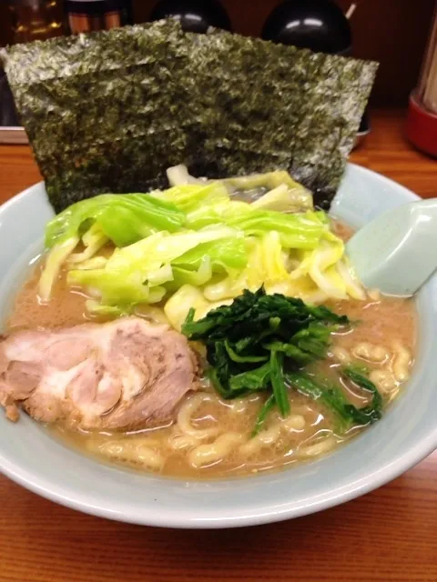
Can you estimate how long the shredded cabbage is?
A: 13.6 cm B: 3.4 cm C: 6.7 cm D: 1.7 cm

A

What's the actual width across the green leafy vegetable seen at (x=262, y=343)?
A: 19.2 cm B: 5.8 cm C: 3.2 cm D: 10.5 cm

B

What's the distance to the shredded cabbage from the camera position?
A: 39.7 cm B: 24.9 cm

A

In this picture, how far from the camera is the green leafy vegetable seen at (x=262, y=343)?
A: 35.2 cm B: 16.8 cm

A

